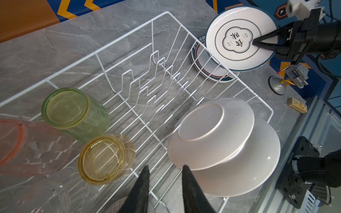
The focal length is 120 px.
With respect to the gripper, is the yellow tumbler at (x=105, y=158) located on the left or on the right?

Left.

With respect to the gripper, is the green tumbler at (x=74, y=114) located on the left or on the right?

Left.

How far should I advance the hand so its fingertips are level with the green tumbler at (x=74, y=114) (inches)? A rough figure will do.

4 in.

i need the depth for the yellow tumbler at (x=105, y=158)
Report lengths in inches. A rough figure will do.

7 in.

